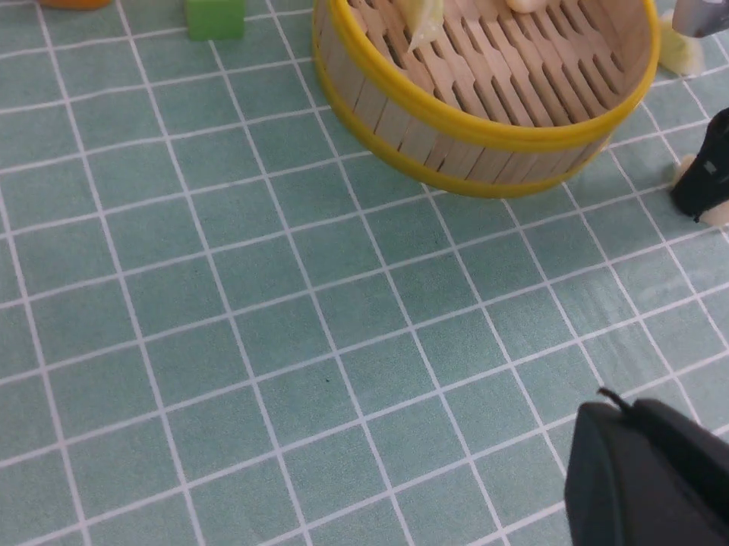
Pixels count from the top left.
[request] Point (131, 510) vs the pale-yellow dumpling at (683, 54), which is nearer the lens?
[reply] point (131, 510)
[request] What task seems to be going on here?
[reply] Moving small food-like items
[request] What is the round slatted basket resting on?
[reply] A green surface with a white grid
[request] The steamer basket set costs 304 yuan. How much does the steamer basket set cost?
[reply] 304 yuan
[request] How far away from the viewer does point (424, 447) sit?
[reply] 14.3 inches
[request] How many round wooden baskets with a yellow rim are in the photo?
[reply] There is one.
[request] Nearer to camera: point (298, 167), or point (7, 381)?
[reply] point (7, 381)
